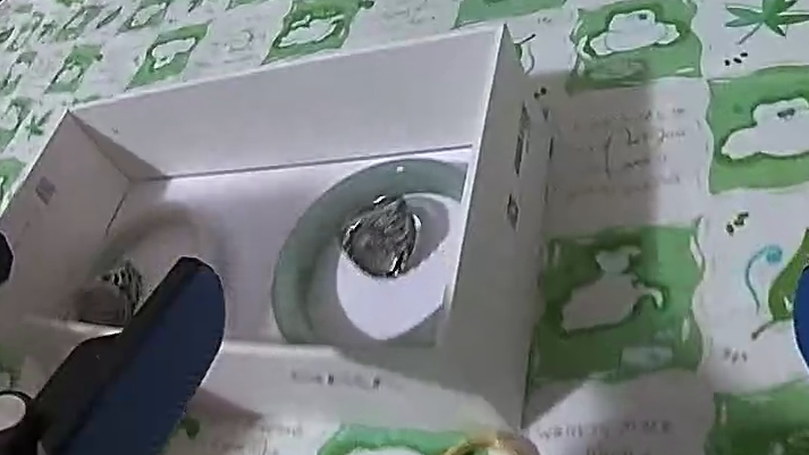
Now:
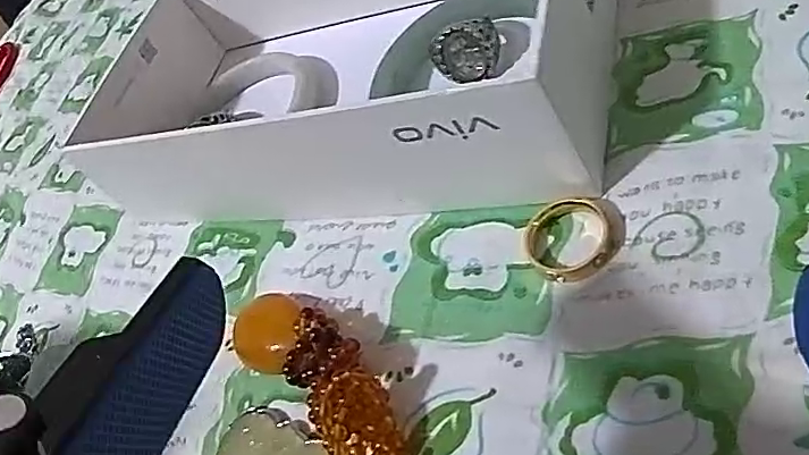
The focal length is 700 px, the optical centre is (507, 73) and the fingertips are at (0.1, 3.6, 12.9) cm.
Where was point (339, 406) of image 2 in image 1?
out of view
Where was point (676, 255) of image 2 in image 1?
out of view
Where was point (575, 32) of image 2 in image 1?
[496, 259]
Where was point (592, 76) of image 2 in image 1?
[513, 304]
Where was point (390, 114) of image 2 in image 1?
[286, 362]
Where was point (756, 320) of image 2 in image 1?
out of view
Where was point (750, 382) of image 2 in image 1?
out of view
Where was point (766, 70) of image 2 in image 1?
[708, 299]
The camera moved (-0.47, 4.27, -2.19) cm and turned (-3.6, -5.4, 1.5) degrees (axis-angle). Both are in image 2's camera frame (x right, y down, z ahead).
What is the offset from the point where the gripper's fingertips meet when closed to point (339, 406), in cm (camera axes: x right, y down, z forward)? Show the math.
In image 1: out of view, so can't triangulate
Estimated depth ≈ 14.2 cm
Right of the camera ≈ -3.8 cm
Down from the camera ≈ 7.5 cm
From the fingertips = (right, down, depth) − fingertips = (-3.8, 7.5, 14.2) − (0.1, 3.6, 12.9) = (-3.9, 3.9, 1.3) cm
Between the fingers? no
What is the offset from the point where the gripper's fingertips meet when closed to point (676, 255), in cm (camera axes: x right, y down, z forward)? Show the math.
In image 1: out of view, so can't triangulate
Estimated depth ≈ 15.0 cm
Right of the camera ≈ 3.8 cm
Down from the camera ≈ 4.1 cm
From the fingertips = (right, down, depth) − fingertips = (3.8, 4.1, 15.0) − (0.1, 3.6, 12.9) = (3.7, 0.5, 2.1) cm
Between the fingers? no
